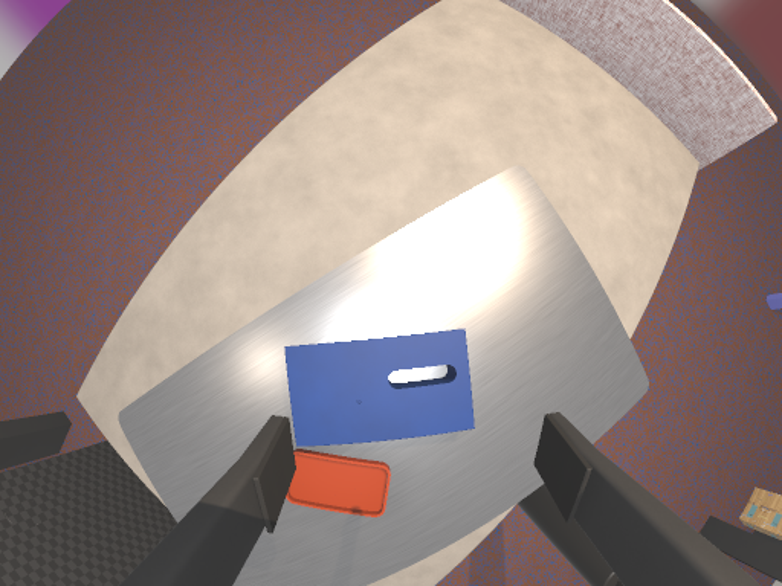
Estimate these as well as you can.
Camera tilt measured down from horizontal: 82 degrees
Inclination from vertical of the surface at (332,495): 90 degrees
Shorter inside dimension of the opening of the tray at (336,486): 6.2 centimeters
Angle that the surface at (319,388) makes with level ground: 0 degrees
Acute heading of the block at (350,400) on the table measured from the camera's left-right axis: 6 degrees
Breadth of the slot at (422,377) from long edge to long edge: 1.8 centimeters
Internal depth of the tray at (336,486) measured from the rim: 0.9 centimeters
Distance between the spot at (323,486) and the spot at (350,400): 12.5 centimeters
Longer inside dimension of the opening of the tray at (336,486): 10.9 centimeters
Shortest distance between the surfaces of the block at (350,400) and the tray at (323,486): 1.8 centimeters
